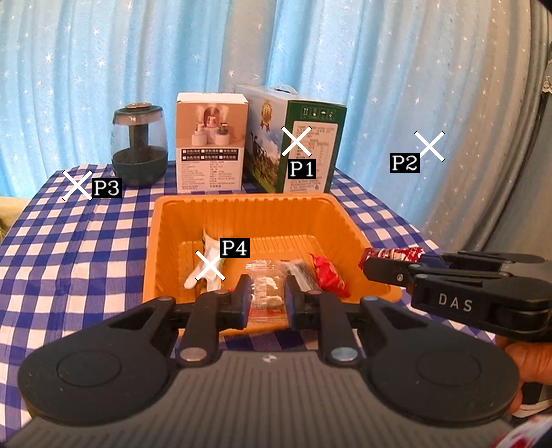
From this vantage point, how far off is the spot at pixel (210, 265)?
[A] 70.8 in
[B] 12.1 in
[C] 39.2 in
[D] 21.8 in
[B]
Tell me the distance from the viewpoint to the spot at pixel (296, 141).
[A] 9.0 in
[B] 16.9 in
[B]
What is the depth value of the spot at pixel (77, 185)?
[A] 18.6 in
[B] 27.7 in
[A]
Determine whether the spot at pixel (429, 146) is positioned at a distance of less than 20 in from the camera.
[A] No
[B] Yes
[A]
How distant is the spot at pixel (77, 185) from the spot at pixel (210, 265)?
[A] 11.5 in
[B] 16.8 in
[B]
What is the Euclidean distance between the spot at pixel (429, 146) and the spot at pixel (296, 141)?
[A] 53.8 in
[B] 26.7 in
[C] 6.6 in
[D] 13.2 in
[B]
